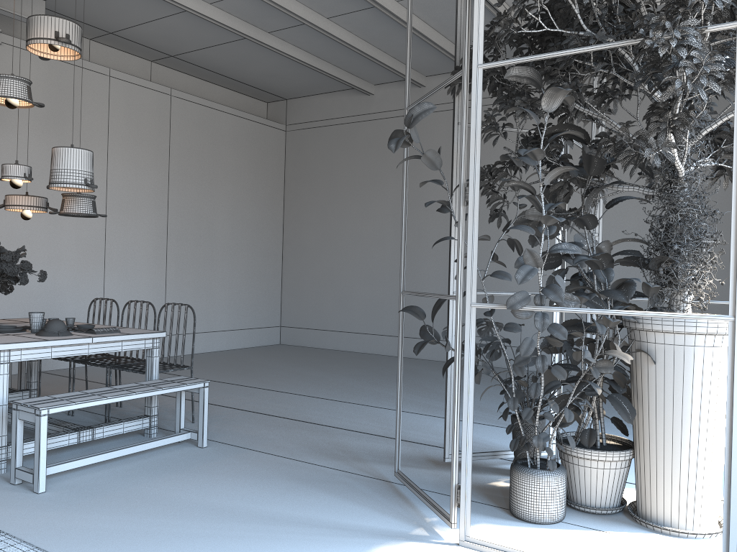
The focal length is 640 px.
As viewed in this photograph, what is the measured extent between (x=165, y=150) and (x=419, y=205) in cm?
381

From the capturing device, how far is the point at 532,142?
150 inches

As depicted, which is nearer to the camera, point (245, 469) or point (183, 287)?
point (245, 469)

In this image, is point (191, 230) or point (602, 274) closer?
point (602, 274)

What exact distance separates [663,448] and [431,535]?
49.3 inches

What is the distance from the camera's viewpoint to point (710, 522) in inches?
126

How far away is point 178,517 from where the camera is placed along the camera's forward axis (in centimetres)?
324

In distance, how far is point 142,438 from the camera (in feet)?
15.6

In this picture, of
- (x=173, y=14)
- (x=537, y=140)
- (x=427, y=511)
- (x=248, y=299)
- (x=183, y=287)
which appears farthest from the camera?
(x=248, y=299)

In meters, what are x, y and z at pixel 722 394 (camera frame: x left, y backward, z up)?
(-1.76, -3.17, -0.59)

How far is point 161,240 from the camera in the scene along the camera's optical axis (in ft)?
29.8

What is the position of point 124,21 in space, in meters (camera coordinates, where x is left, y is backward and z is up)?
(3.02, -7.92, 3.16)

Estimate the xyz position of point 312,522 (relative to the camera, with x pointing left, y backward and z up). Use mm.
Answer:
(282, -3226, -1250)

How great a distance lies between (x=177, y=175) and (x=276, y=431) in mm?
5412

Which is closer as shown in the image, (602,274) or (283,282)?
(602,274)

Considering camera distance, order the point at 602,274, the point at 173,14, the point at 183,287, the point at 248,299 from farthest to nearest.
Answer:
the point at 248,299, the point at 183,287, the point at 173,14, the point at 602,274

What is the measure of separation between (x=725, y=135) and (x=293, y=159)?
27.4ft

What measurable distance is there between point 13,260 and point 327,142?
6681 millimetres

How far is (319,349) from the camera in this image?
10.6 meters

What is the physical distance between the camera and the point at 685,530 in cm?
316

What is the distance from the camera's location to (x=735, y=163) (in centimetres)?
242

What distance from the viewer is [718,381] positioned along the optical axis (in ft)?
10.3

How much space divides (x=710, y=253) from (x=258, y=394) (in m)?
4.55
